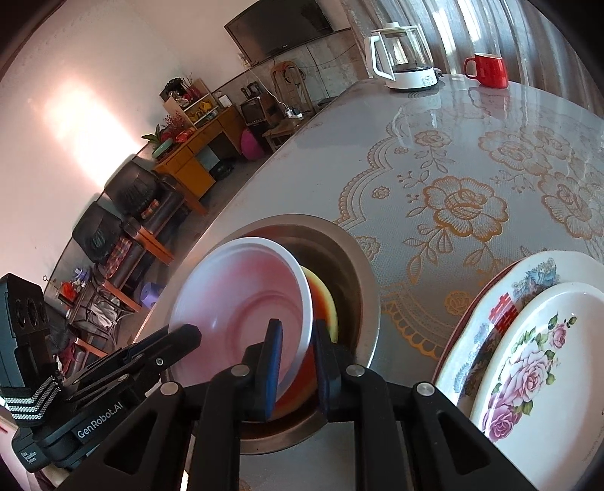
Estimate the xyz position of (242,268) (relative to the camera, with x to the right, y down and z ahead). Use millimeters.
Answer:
(-36, 3, 155)

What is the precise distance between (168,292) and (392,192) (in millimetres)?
326

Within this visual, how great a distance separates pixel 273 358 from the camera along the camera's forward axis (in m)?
0.084

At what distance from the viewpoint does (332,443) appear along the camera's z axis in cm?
11.8

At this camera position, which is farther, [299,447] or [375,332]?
[299,447]

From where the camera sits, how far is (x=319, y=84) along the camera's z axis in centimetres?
161.5

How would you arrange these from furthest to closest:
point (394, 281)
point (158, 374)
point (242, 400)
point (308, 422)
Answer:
point (394, 281) → point (158, 374) → point (308, 422) → point (242, 400)

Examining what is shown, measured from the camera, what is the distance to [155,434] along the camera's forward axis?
0.135ft

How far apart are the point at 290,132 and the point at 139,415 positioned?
6.666 ft

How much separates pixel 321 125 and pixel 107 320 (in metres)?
2.729

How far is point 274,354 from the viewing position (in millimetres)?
86

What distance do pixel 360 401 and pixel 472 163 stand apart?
0.905 ft

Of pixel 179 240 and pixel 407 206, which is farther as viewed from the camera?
pixel 179 240

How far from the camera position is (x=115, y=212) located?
2.047 meters

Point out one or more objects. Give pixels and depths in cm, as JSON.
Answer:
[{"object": "steel basin", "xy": [362, 272], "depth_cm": 12.5}, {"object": "yellow bowl", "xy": [327, 298], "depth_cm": 12.4}, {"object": "white-rimmed pink bowl", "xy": [242, 302], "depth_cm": 15.9}]

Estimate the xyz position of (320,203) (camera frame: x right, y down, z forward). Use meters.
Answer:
(0.029, -0.070, 0.262)

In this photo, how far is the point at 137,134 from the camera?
1.986 m

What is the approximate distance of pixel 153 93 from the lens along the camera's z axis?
6.191 ft
